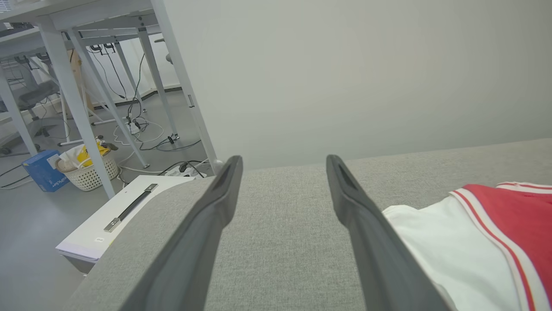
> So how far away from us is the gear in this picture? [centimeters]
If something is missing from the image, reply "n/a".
n/a
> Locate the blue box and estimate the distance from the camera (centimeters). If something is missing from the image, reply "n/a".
(x=40, y=170), 108.1 cm
